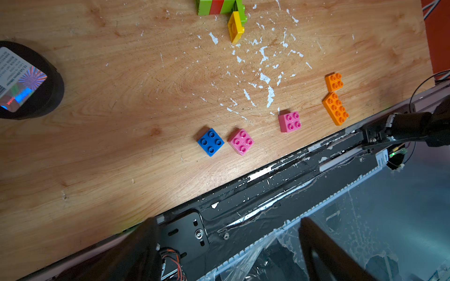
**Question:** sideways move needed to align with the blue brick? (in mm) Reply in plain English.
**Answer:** Maybe 25mm to the left.

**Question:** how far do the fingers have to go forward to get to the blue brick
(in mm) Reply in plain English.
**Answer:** Looks like 159mm.

